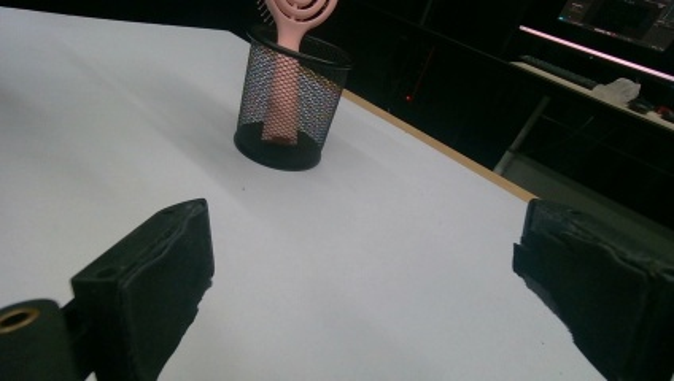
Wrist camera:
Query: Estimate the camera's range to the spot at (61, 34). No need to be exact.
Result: Approximately 39 cm
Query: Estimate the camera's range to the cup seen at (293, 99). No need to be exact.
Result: Approximately 27 cm
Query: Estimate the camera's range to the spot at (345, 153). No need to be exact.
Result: Approximately 37 cm
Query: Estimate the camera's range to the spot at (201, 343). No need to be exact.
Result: Approximately 16 cm
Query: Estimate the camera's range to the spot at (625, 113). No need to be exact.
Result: Approximately 89 cm
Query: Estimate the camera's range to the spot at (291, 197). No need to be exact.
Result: Approximately 27 cm
